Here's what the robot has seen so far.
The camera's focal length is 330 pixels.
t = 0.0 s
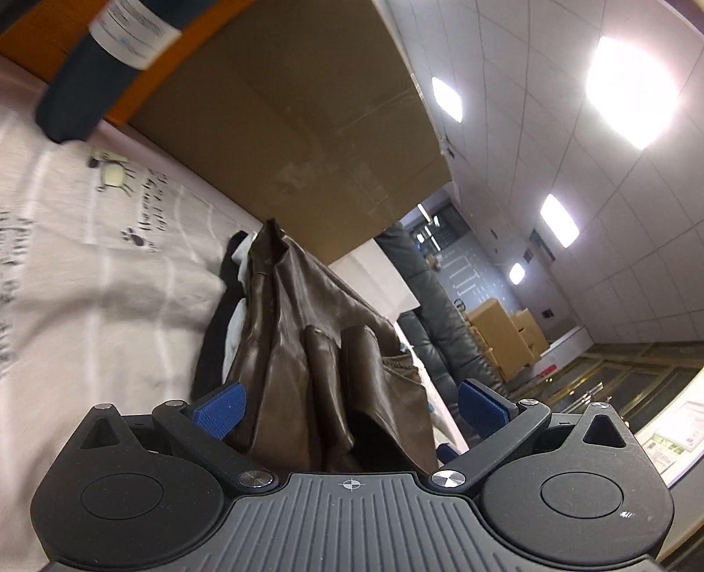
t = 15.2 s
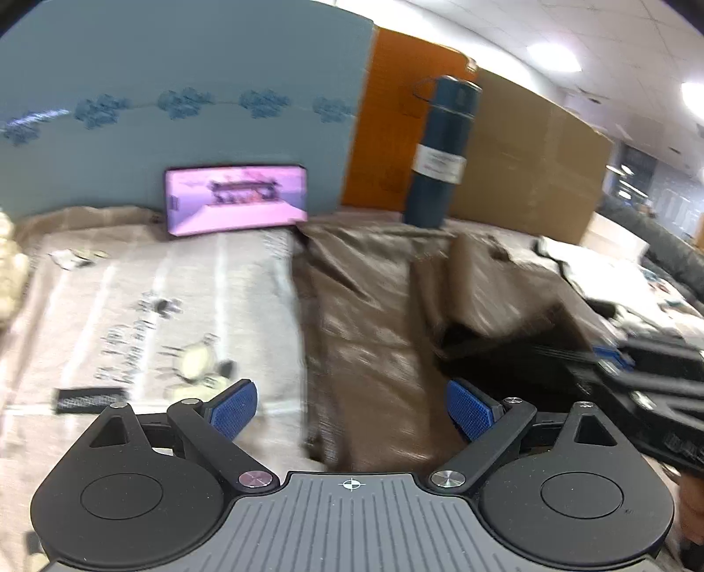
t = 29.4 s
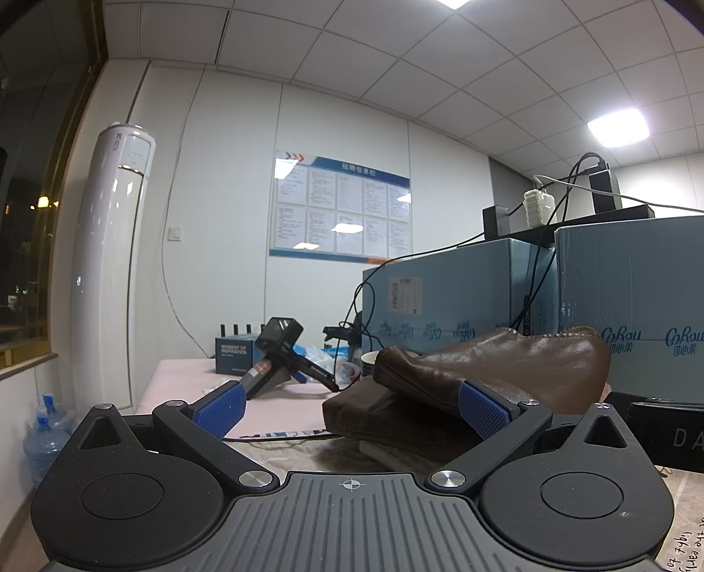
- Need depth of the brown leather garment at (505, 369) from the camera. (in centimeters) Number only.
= 24
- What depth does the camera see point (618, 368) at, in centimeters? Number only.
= 27
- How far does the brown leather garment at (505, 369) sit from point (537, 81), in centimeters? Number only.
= 264
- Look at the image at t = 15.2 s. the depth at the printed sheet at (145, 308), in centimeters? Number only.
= 18
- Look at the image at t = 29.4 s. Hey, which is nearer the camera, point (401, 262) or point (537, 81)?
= point (401, 262)
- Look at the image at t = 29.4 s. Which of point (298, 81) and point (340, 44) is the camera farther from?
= point (298, 81)
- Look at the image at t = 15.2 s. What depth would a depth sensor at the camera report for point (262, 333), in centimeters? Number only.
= 19
